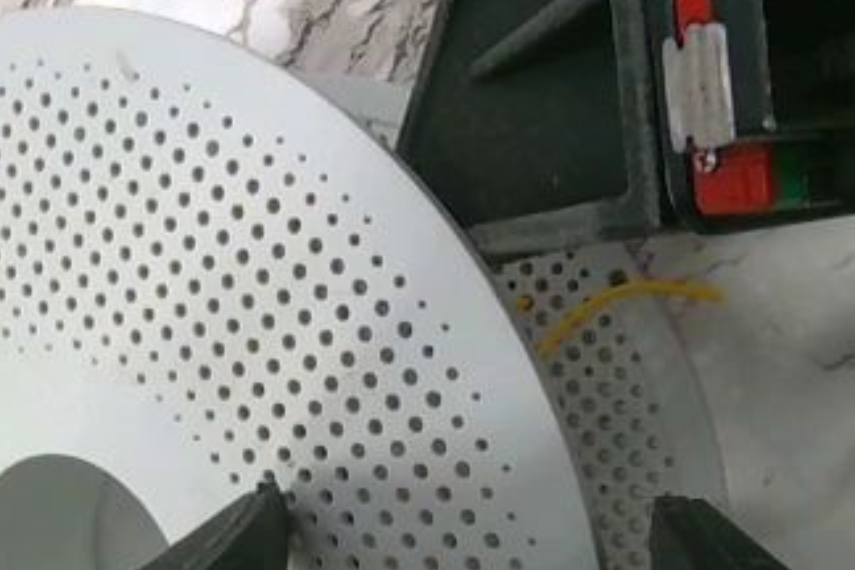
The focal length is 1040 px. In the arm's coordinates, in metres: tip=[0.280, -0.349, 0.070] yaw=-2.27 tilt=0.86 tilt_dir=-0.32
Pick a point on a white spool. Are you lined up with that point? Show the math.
White spool: at (146, 360)
Spot straight below the gripper: (480, 525)
Offset right in the image ≈ -0.053 m
Offset up in the image ≈ 0.023 m
Image right, in the arm's axes = (cos(yaw), sin(yaw)) = (cos(-2.27), sin(-2.27)) = (-0.644, -0.765)
Image up, in the arm's axes = (-sin(yaw), cos(yaw)) = (0.765, -0.644)
Move = offset right × image right + offset up × image up = -0.053 × (-0.644, -0.765) + 0.023 × (0.765, -0.644) = (0.052, 0.026) m
Goal = tip + move = (0.280, -0.349) + (0.052, 0.026) = (0.332, -0.323) m
Length of the move = √(0.052² + 0.026²) = 0.058 m
Lined up (within 0.02 m)? 0.058 ≥ 0.02, so no
